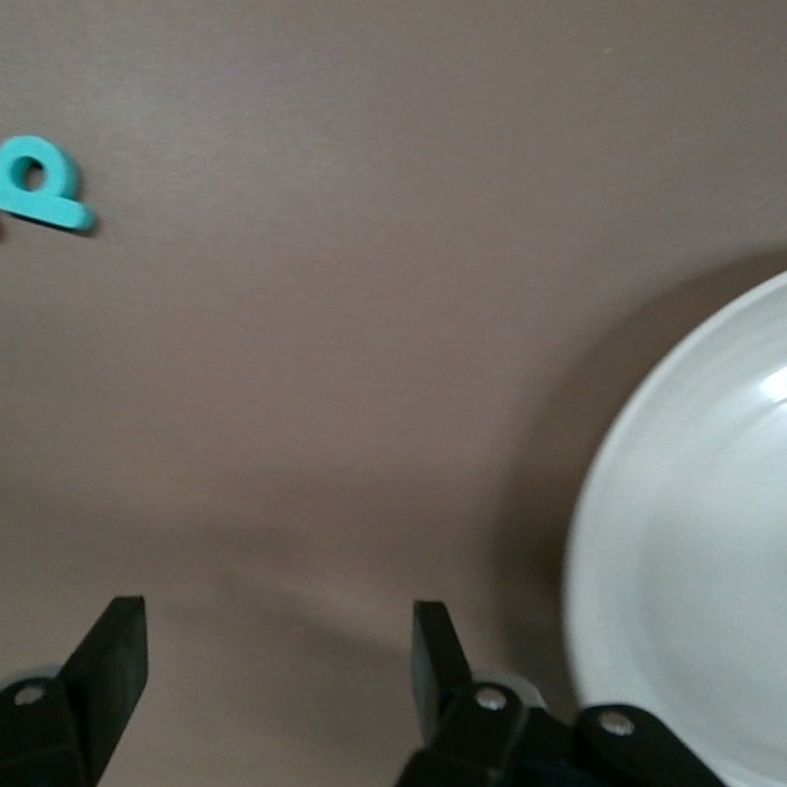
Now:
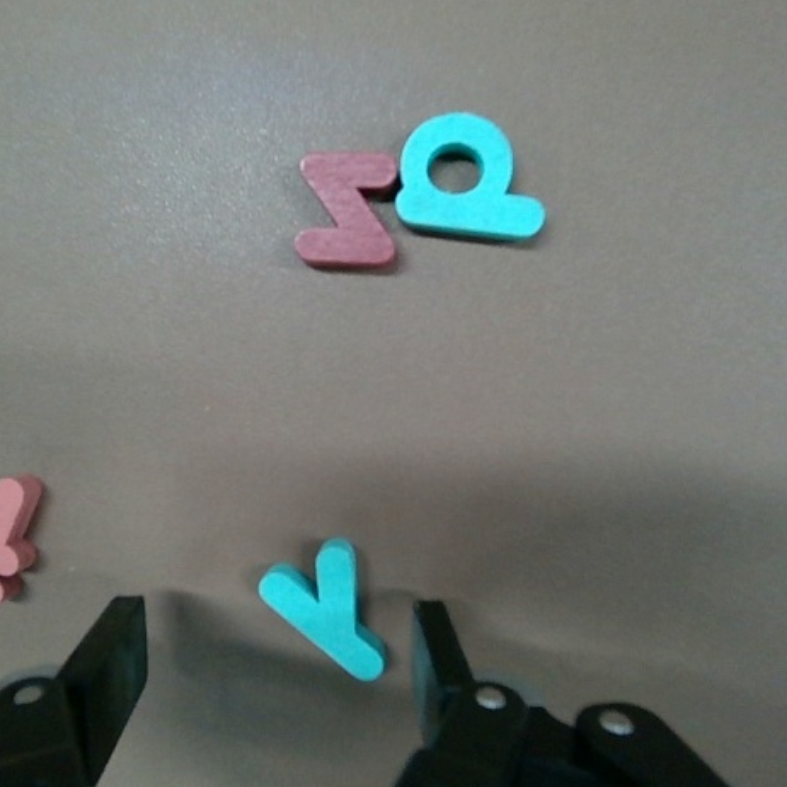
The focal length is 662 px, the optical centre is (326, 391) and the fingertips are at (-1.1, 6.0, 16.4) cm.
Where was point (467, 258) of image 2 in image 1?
[36, 235]
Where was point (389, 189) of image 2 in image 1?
out of view
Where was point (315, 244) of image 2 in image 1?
out of view
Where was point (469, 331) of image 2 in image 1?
[40, 288]
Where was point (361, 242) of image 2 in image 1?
out of view
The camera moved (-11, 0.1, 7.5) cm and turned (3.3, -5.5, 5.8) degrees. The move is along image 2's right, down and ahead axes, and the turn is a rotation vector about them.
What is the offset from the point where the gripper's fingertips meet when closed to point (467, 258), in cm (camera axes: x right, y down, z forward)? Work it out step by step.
Match in image 1: (36, 235)
Lens distortion: small
Corrected for the turn = (36, 235) rotated by (-3.3, 5.5, -5.8) degrees = (100, 305)
Shift in x = 100 − 467 = -367 px
Pixels from centre = 100 − 326 = -226 px
Depth = (focal length × move right − pixels from centre × move ahead) ÷ shift = (662 × (-11) − (-226) × 7.5) ÷ (-367) = (-7282 − (-1695)) ÷ (-367) = -5587 ÷ (-367) = 15.2 cm
Right of the camera = (x − centre x) × depth ÷ focal length = (467 − 326) × 15.2 ÷ 662 = 3.2 cm
Down from the camera = (y − centre y) × depth ÷ focal length = (258 − 391) × 15.2 ÷ 662 = -3.1 cm
Offset = (right, down, depth) − fingertips = (3.2, -3.1, 15.2) − (-1.1, 6.0, 16.4) = (4.3, -9.1, -1.2) cm
Would the fingertips close on that exact spot? no
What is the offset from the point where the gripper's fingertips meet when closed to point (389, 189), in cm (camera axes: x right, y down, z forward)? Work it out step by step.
Match in image 1: out of view, so can't triangulate
Depth ≈ 14.7 cm
Right of the camera = (x − centre x) × depth ÷ focal length = (389 − 326) × 14.7 ÷ 662 = 1.4 cm
Down from the camera = (y − centre y) × depth ÷ focal length = (189 − 391) × 14.7 ÷ 662 = -4.5 cm
Offset = (right, down, depth) − fingertips = (1.4, -4.5, 14.7) − (-1.1, 6.0, 16.4) = (2.5, -10.5, -1.7) cm
Would the fingertips close on that exact spot? no
